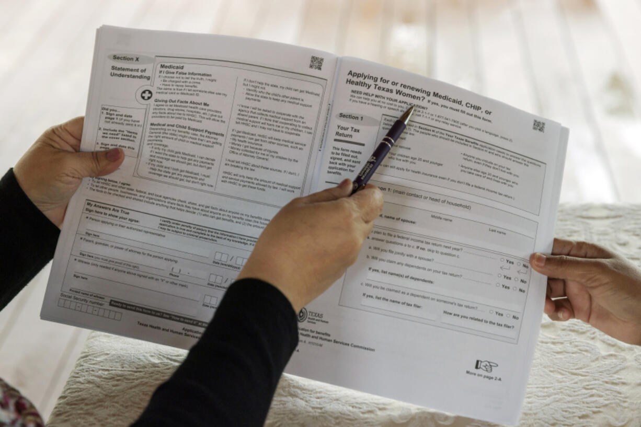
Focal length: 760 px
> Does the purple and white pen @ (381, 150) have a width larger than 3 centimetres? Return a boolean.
false
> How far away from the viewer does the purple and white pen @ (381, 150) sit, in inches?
approx. 25.9 inches
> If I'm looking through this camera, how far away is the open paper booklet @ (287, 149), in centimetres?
approx. 67.5 centimetres
